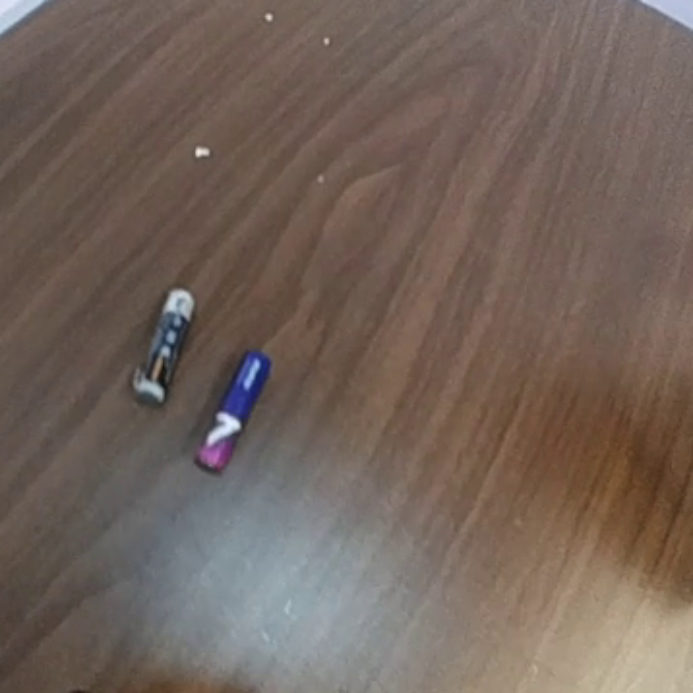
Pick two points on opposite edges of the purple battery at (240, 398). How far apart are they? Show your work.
True size ~ 4.5 cm
Endpoints: (207, 470), (262, 352)
Size in the image = sqrt((262 - 207)**2 + (470 - 352)**2) = 130 px
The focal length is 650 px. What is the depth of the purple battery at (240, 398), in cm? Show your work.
Depth = focal length * true size / size in the image = 650 * 4.5 / 130 = 22.5 cm
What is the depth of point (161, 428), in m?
0.223
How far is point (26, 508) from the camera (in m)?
0.210
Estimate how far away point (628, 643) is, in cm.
19.4
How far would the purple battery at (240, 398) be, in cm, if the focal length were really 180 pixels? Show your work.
Depth = focal length * true size / size in the image = 180 * 4.5 / 130 = 6.2 cm
